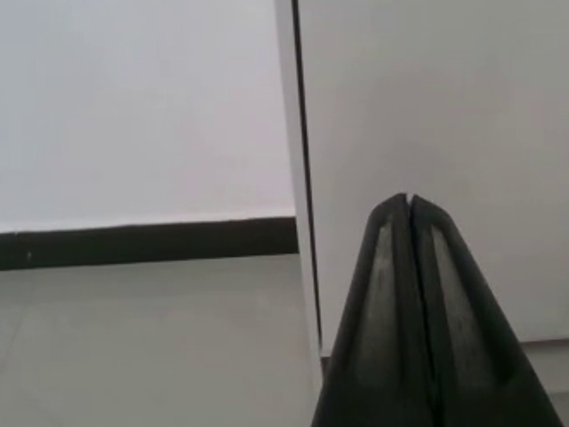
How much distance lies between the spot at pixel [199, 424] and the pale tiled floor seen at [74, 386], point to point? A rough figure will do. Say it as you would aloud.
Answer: Eighteen centimetres.
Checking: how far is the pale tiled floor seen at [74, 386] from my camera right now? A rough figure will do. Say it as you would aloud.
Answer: Seventy-six centimetres.
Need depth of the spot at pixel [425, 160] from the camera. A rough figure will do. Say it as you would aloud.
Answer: Forty centimetres.
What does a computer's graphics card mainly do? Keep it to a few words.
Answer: Renders images for the display
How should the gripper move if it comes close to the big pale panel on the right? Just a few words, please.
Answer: Slowly, without scraping the surface
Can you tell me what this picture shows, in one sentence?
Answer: A dark gripper with its fingers together points at a large pale panel, with a white wall, a dark baseboard and a pale, shiny floor to the left.
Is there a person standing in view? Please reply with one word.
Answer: No
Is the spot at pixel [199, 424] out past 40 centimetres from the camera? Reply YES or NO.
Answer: YES.
